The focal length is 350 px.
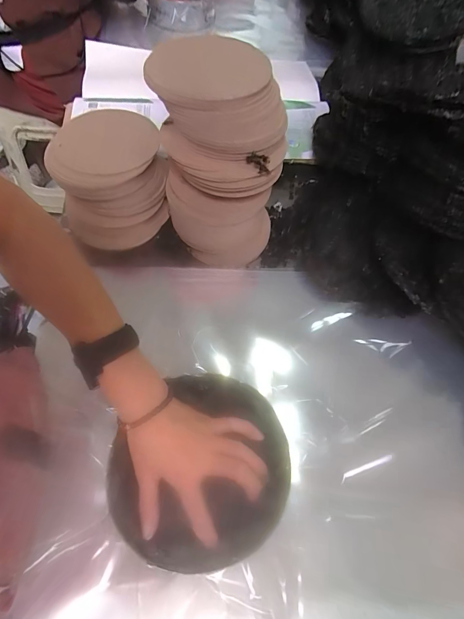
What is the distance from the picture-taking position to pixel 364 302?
0.501 meters

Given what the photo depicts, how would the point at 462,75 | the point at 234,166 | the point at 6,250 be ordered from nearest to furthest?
1. the point at 6,250
2. the point at 234,166
3. the point at 462,75

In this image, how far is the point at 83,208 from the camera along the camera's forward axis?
1.562ft

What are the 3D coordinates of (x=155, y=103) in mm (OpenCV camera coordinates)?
(-138, -373, 628)

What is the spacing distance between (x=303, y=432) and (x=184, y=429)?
215mm

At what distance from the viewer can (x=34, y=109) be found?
94.7 cm

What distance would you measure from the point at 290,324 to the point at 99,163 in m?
0.338

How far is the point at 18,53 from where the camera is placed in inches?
31.56

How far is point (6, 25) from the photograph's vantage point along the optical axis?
76.1 cm

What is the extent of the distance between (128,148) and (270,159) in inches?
7.53

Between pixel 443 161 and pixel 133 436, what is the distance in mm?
468

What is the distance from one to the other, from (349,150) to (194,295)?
0.335m

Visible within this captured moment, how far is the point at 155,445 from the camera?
13.06 inches

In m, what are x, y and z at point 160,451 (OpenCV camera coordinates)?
(-0.069, 0.135, 0.331)

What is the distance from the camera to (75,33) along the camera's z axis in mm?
788

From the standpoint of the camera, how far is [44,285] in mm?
309

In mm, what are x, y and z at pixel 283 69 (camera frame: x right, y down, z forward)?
(115, -536, 776)

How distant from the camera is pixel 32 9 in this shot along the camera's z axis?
0.757 meters

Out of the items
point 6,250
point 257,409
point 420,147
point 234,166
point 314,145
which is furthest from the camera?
point 314,145

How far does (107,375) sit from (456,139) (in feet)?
1.610

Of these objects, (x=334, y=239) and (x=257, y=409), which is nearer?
(x=257, y=409)

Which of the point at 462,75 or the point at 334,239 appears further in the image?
the point at 462,75
